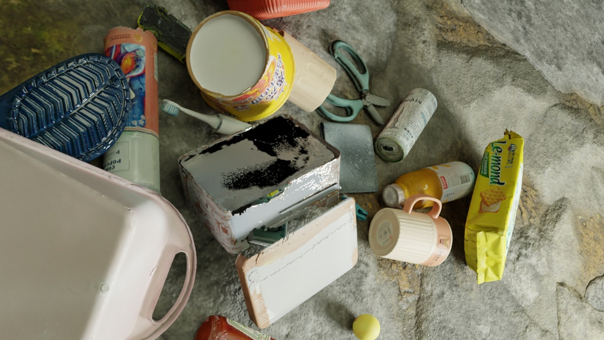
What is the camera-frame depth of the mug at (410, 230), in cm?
80.1
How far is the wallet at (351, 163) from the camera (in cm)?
82.6
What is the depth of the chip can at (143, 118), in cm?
63.0
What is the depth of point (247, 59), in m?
0.611
